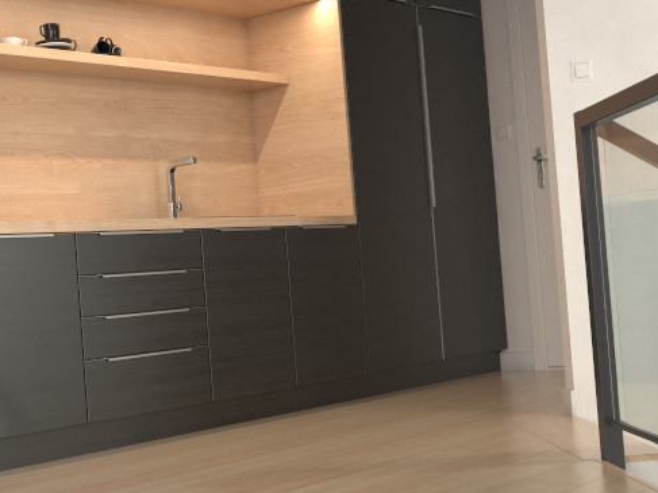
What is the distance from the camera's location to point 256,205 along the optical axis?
19.4ft

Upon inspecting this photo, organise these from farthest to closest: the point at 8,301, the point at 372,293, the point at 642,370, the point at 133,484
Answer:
the point at 372,293, the point at 8,301, the point at 133,484, the point at 642,370

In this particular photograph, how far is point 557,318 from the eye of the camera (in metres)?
6.25

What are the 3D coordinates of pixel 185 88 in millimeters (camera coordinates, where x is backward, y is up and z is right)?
(-5595, 740, -671)

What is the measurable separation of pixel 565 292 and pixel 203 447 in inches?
56.7

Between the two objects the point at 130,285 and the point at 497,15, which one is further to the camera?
the point at 497,15

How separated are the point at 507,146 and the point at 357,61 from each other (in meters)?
1.18

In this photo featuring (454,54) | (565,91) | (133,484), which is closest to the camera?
(133,484)

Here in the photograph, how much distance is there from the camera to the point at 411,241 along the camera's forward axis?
5.86m

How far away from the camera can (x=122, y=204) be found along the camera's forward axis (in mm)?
5255

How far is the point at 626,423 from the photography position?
3293 millimetres

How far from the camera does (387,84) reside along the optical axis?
228 inches

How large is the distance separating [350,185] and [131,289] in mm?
1410

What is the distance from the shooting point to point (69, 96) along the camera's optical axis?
508 cm

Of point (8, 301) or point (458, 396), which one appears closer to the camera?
point (8, 301)

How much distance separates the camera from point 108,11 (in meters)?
5.27

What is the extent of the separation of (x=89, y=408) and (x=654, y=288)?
2.18 meters

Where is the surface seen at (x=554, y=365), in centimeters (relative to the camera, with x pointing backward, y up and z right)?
(-627, -62, 118)

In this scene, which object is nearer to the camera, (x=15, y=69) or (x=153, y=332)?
(x=153, y=332)

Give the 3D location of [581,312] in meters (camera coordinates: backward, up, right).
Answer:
(-4.42, -0.24, 0.93)

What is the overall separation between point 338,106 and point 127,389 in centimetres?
182

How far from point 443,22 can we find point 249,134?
1.20 meters

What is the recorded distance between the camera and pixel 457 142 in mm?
6218
